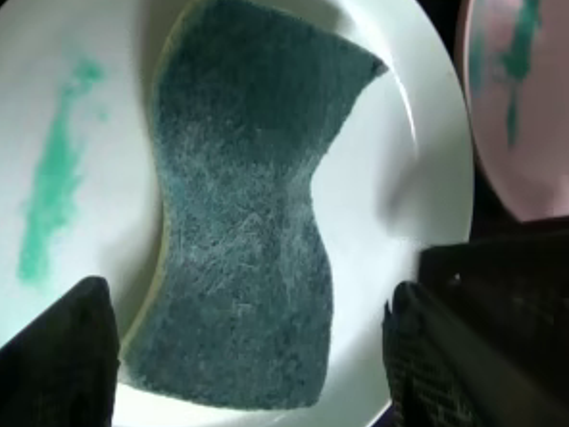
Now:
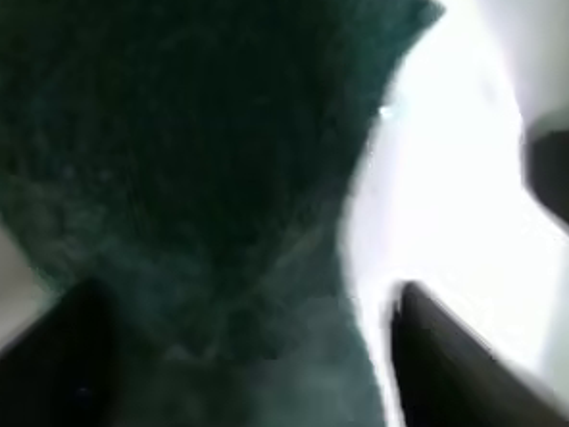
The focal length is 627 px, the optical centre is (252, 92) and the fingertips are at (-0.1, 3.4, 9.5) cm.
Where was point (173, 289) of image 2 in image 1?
[254, 183]
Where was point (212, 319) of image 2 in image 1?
[272, 200]
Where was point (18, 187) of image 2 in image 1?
[177, 123]
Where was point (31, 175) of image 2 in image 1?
[187, 118]
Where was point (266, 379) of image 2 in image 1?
[284, 237]
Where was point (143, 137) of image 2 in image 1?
[251, 106]
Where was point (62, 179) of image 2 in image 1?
[204, 122]
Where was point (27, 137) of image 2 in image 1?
[191, 98]
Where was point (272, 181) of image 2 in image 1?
[301, 139]
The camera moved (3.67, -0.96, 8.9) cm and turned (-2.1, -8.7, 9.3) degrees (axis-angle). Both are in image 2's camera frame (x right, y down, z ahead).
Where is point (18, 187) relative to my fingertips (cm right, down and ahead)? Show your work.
Match in image 1: (177, 123)
Lens distortion: small
With the camera's turn undone = (177, 123) rotated by (2.1, 8.7, -9.3) degrees = (276, 104)
Parallax in x = 276 - 18 = 258 px
Pixels from centre = 276 - 252 = 24 px
Depth = (focal length * move right - pixels from centre * move ahead) / parallax = (627 * 3.67 - 24 * 8.9) / 258 = (2301.09 - 213.6) / 258 = 2087.49 / 258 = 8.1 cm
Right of the camera = (x - centre x) * depth / focal length = (18 - 252) * 8.1 / 627 = -3.0 cm
Down from the camera = (y - centre y) * depth / focal length = (187 - 92) * 8.1 / 627 = 1.2 cm
Offset = (right, down, depth) - fingertips = (-3.0, 1.2, 8.1) - (-0.1, 3.4, 9.5) = (-2.9, -2.2, -1.4) cm
Between the fingers? no
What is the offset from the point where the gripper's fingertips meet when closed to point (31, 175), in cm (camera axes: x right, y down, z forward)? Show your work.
Match in image 1: (187, 118)
Lens distortion: small
With the camera's turn undone = (187, 118) rotated by (2.1, 8.7, -9.3) degrees = (285, 97)
Parallax in x = 285 - 31 = 254 px
Pixels from centre = 285 - 252 = 33 px
Depth = (focal length * move right - pixels from centre * move ahead) / parallax = (627 * 3.67 - 33 * 8.9) / 254 = (2301.09 - 293.7) / 254 = 2007.39 / 254 = 7.9 cm
Right of the camera = (x - centre x) * depth / focal length = (31 - 252) * 7.9 / 627 = -2.8 cm
Down from the camera = (y - centre y) * depth / focal length = (175 - 92) * 7.9 / 627 = 1.0 cm
Offset = (right, down, depth) - fingertips = (-2.8, 1.0, 7.9) - (-0.1, 3.4, 9.5) = (-2.7, -2.4, -1.6) cm
Between the fingers? no
